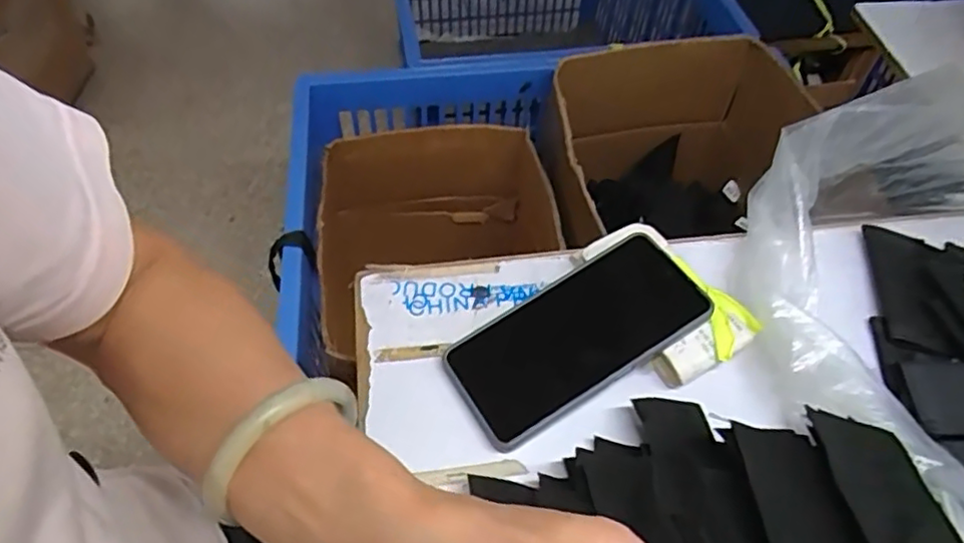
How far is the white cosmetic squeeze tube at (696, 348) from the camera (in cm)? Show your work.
Edges: (659, 378), (744, 323)
Physical size parallel to the image plane ≈ 6.5 cm
Size in the image = √((744 - 659)² + (378 - 323)²) = 101 px
Focal length ≈ 640 px
Depth = focal length · physical size / size in the image = 640 · 6.5 / 101 = 41.2 cm
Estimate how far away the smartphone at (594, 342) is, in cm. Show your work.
Edges: (469, 408), (679, 268)
Physical size parallel to the image plane ≈ 16.7 cm
Size in the image = √((679 - 469)² + (408 - 268)²) = 252 px
Depth = focal length · physical size / size in the image = 640 · 16.7 / 252 = 42.4 cm
